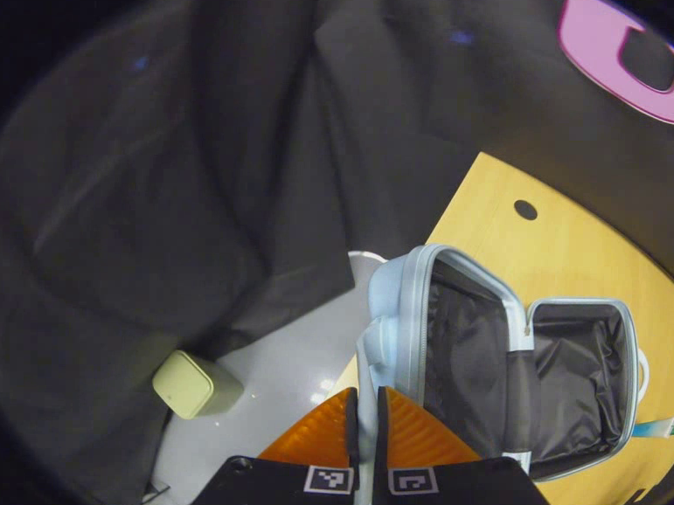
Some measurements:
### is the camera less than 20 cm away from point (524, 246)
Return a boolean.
false

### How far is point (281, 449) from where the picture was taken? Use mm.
74

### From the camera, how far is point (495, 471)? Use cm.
5

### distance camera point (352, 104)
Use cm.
46

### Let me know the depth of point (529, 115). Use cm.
29

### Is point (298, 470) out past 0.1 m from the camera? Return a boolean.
false

